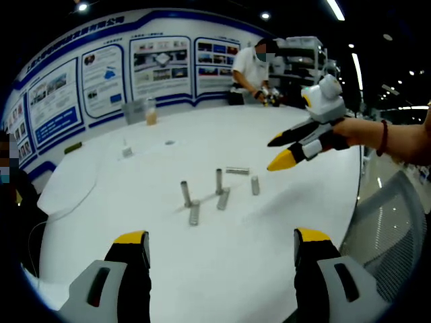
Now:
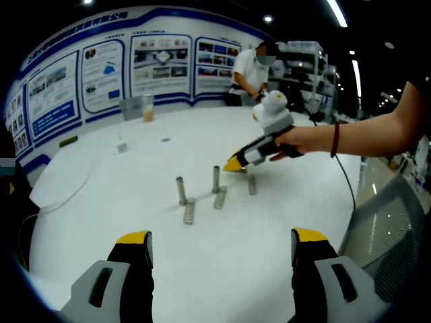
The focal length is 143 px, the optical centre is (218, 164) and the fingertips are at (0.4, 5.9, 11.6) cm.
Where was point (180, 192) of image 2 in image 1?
[185, 195]
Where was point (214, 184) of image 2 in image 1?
[217, 186]
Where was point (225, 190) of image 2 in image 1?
[228, 192]
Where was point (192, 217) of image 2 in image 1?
[196, 219]
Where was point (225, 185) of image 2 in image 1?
[228, 186]
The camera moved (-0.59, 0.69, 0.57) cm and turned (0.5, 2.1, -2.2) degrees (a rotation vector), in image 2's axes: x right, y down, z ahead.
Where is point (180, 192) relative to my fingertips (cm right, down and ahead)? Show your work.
Same point in image 1: (185, 195)
Lens distortion: small
Corrected for the turn = (185, 195) rotated by (-0.5, -2.1, 2.2) degrees = (178, 195)
Disparity in y = 195 − 192 = 3 px, too small to triangulate
Estimated depth ≈ 23.6 cm
Right of the camera ≈ -6.5 cm
Down from the camera ≈ 4.7 cm
Offset = (right, down, depth) − fingertips = (-6.5, 4.7, 23.6) − (0.4, 5.9, 11.6) = (-6.9, -1.2, 12.0) cm
Between the fingers? no
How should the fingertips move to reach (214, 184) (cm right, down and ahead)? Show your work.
Same point in image 1: (217, 186)
Lens distortion: small
Corrected for the turn = (217, 186) rotated by (-0.5, -2.1, 2.2) degrees = (211, 187)
Disparity in x = 211 − 214 = -3 px, too small to triangulate
Estimated depth ≈ 27.6 cm
Right of the camera = (x − centre x) × depth ÷ focal length = (214 − 218) × 27.6 ÷ 143 = -0.8 cm
Down from the camera = (y − centre y) × depth ÷ focal length = (184 − 164) × 27.6 ÷ 143 = 3.9 cm
Offset = (right, down, depth) − fingertips = (-0.8, 3.9, 27.6) − (0.4, 5.9, 11.6) = (-1.2, -2.0, 16.0) cm
Between the fingers? no
